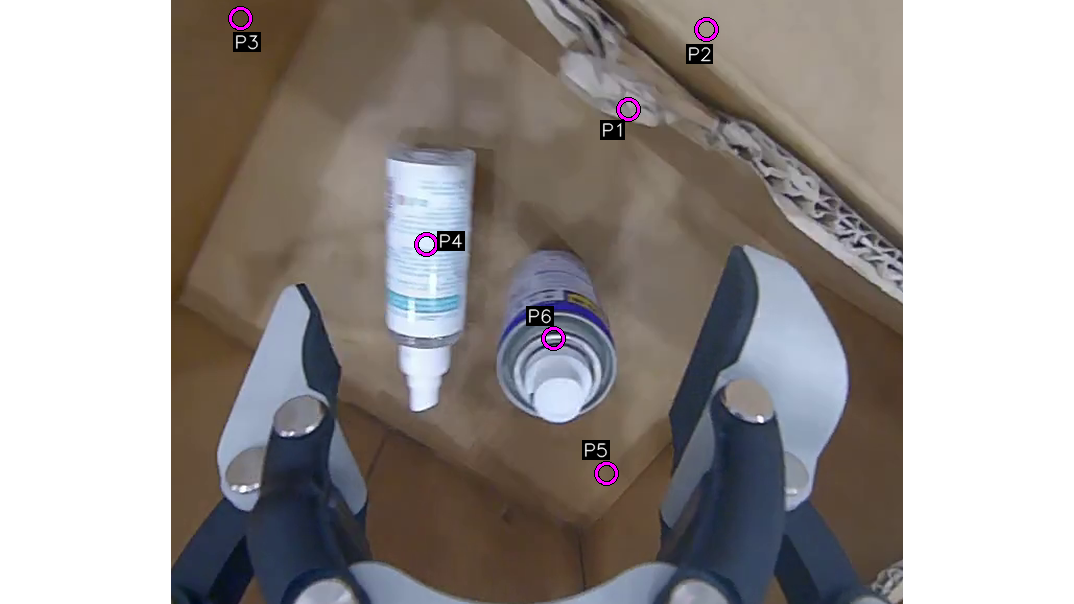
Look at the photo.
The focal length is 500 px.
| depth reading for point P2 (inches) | 3.6 |
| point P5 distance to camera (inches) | 12.7 |
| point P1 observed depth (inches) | 4.4 |
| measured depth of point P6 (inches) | 7.1 |
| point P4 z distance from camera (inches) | 9.0 |
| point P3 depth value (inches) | 7.0 |
